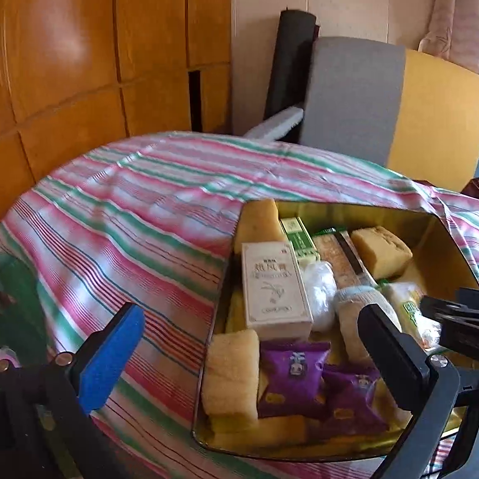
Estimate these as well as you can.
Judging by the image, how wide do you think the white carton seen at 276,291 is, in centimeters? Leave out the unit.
5.1
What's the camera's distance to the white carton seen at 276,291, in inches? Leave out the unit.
8.1
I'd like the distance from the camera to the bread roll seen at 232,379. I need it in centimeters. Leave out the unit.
14.2
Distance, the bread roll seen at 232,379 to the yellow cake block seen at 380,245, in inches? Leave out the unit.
8.7
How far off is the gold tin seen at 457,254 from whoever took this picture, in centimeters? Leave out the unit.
23.5
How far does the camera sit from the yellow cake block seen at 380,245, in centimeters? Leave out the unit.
27.0
